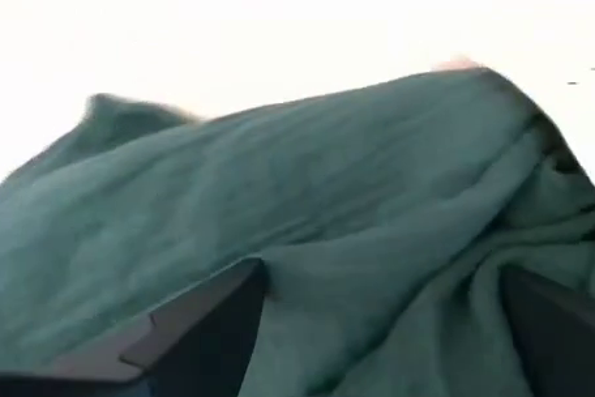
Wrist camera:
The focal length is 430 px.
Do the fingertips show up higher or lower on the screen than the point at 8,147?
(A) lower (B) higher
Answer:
(A) lower
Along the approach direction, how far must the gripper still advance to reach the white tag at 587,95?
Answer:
0.005m
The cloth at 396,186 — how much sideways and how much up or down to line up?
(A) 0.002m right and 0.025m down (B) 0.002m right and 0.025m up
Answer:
(B) 0.002m right and 0.025m up
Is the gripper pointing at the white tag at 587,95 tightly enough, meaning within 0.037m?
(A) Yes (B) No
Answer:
(B) No
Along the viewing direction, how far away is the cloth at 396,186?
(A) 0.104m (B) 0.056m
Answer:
(A) 0.104m
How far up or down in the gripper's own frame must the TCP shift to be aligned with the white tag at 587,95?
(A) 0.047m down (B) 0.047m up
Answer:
(B) 0.047m up
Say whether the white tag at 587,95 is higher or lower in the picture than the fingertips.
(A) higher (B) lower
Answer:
(A) higher
